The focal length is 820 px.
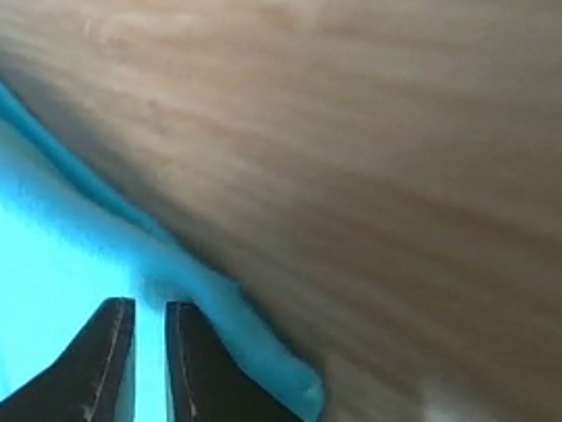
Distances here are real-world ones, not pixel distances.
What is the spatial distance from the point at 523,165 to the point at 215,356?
0.160 ft

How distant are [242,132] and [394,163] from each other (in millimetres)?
33

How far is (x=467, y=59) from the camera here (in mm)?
83

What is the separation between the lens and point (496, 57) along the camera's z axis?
0.08m

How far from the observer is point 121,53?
0.492ft

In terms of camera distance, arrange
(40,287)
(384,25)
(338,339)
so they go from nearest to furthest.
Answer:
(384,25)
(338,339)
(40,287)

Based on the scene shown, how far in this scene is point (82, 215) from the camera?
17.3 cm

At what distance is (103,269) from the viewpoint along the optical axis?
0.541 feet

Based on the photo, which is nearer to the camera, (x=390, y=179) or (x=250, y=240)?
(x=390, y=179)

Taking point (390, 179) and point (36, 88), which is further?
point (36, 88)

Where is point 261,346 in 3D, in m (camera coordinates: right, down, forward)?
(-0.004, 0.023, 0.142)

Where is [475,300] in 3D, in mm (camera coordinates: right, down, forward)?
(22, 10, 99)

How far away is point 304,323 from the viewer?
0.448 ft

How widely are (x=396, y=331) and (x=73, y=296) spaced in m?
0.10

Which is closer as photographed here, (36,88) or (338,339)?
(338,339)

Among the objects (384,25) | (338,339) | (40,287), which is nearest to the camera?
(384,25)

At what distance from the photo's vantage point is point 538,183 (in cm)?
8.3

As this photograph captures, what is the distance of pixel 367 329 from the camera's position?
12.1cm

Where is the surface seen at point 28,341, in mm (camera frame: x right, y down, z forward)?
(-75, 39, 233)

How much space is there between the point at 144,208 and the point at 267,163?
58 mm

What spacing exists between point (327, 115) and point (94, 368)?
0.146 ft

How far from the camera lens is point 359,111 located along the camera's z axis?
0.10m

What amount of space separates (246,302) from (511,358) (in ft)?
0.20
